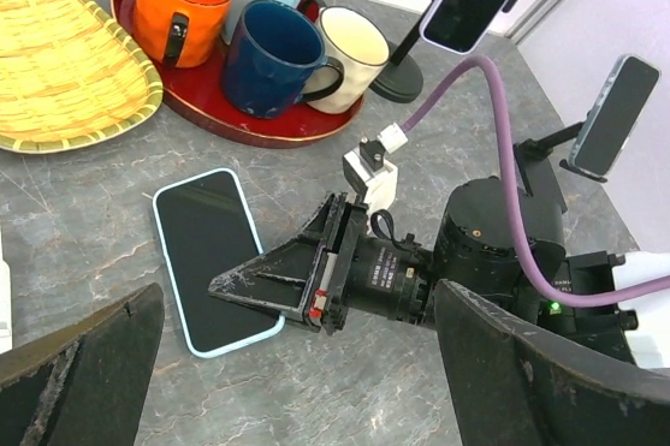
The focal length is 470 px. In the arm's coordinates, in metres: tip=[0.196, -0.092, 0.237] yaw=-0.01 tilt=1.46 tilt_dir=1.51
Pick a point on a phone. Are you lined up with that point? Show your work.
Phone: pixel (207, 233)
Going straight down, the gripper lands at: (161, 427)
Gap right in the image: about 0.011 m
Gap up in the image: about 0.155 m
Image right, in the arm's axes = (cos(yaw), sin(yaw)) = (cos(-0.01), sin(-0.01)) = (1.000, -0.010)
Image up, in the arm's axes = (-sin(yaw), cos(yaw)) = (0.010, 1.000)
Move = gap right * image right + gap up * image up = 0.011 * (1.000, -0.010) + 0.155 * (0.010, 1.000) = (0.013, 0.155) m
Target = tip + move = (0.196, -0.092) + (0.013, 0.155) = (0.209, 0.063) m
Distance to move = sqrt(0.013^2 + 0.155^2) = 0.156 m
Lined up (within 0.02 m)? 0.156 >= 0.02, so no
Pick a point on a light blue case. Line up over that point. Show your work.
Light blue case: pixel (277, 327)
Going straight down, the gripper lands at: (161, 427)
Gap right in the image: about 0.079 m
Gap up in the image: about 0.083 m
Image right, in the arm's axes = (cos(yaw), sin(yaw)) = (cos(-0.01), sin(-0.01)) = (1.000, -0.010)
Image up, in the arm's axes = (-sin(yaw), cos(yaw)) = (0.010, 1.000)
Move = gap right * image right + gap up * image up = 0.079 * (1.000, -0.010) + 0.083 * (0.010, 1.000) = (0.080, 0.082) m
Target = tip + move = (0.196, -0.092) + (0.080, 0.082) = (0.276, -0.010) m
Distance to move = sqrt(0.080^2 + 0.082^2) = 0.115 m
Lined up before moving (within 0.02 m)? 0.115 >= 0.02, so no
